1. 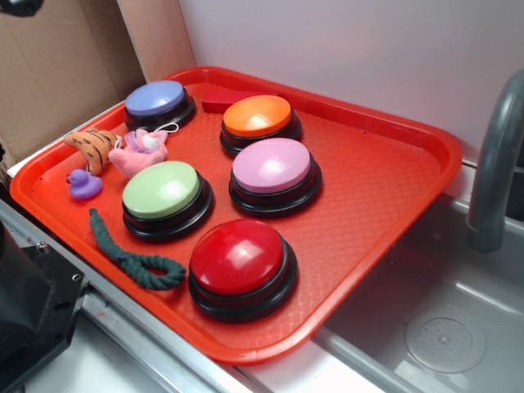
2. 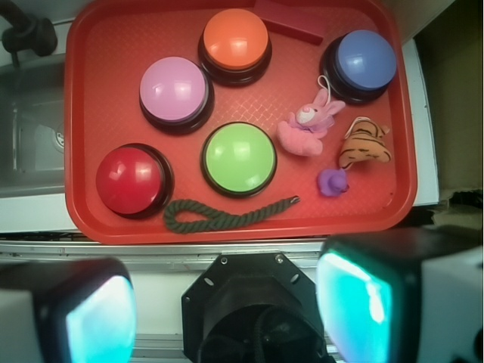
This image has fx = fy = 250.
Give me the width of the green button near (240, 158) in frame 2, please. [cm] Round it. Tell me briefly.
Approximately 8 cm.
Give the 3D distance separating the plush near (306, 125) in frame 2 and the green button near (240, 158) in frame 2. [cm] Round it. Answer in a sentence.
It comes to 8 cm.
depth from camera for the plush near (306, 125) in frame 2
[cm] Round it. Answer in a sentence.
It's roughly 27 cm from the lens.
